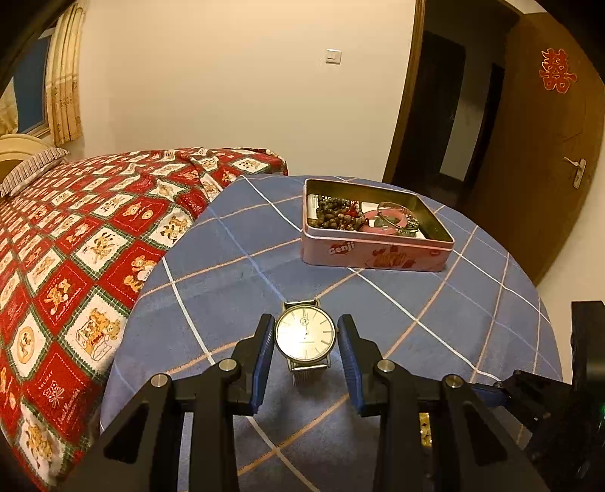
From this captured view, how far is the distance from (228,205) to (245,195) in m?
0.04

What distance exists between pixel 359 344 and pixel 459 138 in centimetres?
339.9

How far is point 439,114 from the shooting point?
7.015 ft

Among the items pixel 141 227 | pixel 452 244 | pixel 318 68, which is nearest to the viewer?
pixel 452 244

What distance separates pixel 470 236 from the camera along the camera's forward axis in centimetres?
35.6

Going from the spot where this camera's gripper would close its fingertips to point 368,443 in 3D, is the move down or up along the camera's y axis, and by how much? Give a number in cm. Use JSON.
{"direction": "down", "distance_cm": 9.4}

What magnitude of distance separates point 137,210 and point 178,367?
28.8 centimetres

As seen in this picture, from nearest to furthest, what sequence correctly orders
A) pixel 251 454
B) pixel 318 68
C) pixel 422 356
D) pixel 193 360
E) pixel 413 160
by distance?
pixel 251 454 < pixel 193 360 < pixel 422 356 < pixel 318 68 < pixel 413 160

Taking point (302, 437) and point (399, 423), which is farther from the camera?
point (302, 437)

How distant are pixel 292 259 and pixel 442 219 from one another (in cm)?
31.6

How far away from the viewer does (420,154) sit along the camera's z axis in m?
2.54

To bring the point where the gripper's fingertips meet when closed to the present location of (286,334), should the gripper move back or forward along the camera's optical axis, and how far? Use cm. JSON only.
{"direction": "back", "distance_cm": 2.1}

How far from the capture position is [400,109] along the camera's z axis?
3.558 feet

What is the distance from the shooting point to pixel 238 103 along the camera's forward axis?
1.20 metres

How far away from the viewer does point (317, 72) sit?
1029 millimetres

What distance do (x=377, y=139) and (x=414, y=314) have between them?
1.33 meters

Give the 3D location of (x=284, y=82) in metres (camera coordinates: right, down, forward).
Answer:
(-0.119, -1.065, 1.087)

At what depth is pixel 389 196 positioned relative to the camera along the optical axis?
0.37 m

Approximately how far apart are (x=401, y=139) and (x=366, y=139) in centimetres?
22.2

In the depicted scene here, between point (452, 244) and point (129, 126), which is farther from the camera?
point (129, 126)

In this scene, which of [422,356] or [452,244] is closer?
[422,356]

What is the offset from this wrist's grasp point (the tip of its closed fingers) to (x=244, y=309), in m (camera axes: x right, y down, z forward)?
(-0.055, 0.010, 0.073)

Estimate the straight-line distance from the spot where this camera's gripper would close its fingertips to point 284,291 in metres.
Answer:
0.10

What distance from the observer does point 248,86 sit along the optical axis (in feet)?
3.67

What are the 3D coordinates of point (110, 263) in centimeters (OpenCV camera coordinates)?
(-24.9, 0.4, 22.1)

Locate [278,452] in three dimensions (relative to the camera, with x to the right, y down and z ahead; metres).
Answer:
(-0.017, 0.123, 0.112)

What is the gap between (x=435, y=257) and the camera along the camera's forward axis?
0.26 m
